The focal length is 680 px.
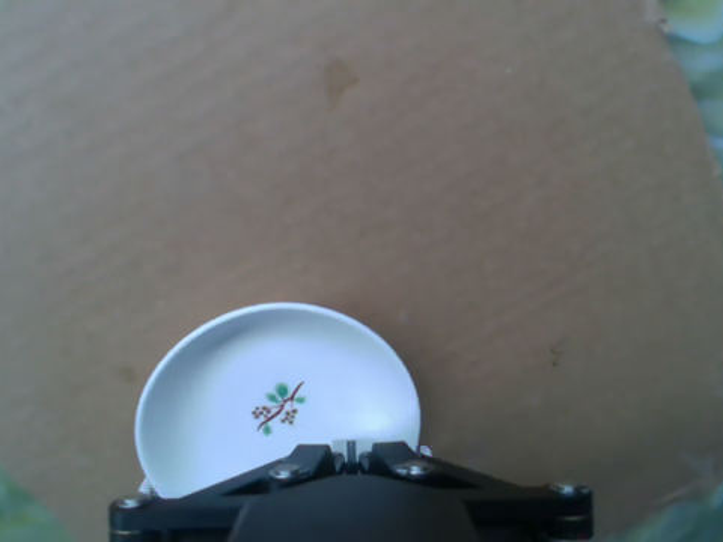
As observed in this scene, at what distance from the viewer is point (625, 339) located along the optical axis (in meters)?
0.274

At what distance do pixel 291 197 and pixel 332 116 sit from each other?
0.031 meters

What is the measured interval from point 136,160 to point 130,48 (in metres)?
0.035

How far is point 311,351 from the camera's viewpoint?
0.763ft

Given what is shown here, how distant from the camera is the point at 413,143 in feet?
0.760

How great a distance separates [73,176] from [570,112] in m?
0.168

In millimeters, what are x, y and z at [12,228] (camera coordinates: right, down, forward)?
(-116, -14, 228)

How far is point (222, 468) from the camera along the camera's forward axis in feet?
0.803

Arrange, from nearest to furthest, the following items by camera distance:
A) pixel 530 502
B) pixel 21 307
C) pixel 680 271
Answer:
pixel 530 502, pixel 21 307, pixel 680 271

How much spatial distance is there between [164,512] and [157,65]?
14.8 cm

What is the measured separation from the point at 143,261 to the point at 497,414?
15.2cm

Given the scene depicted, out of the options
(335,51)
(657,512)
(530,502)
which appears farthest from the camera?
(657,512)

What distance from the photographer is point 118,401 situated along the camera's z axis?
25.9 centimetres

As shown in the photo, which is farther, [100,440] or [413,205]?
[100,440]

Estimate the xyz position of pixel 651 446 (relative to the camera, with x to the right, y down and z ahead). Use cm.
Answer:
(12.6, 7.6, 29.7)

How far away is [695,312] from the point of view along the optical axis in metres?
0.273

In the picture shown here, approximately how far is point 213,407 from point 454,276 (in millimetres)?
99

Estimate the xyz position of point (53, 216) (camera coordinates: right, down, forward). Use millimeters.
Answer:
(-103, -18, 228)

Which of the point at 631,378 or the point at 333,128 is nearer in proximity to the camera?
the point at 333,128

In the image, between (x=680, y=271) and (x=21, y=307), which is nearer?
(x=21, y=307)

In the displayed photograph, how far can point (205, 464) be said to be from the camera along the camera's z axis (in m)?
0.243

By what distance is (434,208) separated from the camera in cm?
24.2

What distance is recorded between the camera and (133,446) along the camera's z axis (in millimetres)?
268
